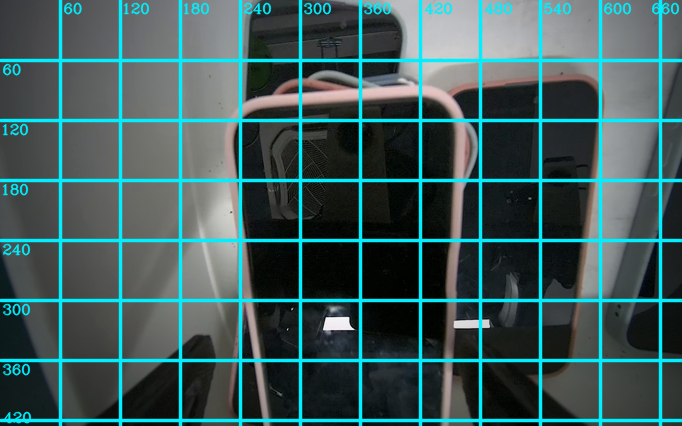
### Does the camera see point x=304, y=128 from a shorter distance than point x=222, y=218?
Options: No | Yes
Yes

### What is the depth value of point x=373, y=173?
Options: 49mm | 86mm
86mm

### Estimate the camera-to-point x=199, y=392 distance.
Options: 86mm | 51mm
86mm

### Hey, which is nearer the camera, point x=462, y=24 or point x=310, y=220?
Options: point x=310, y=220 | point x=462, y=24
point x=310, y=220

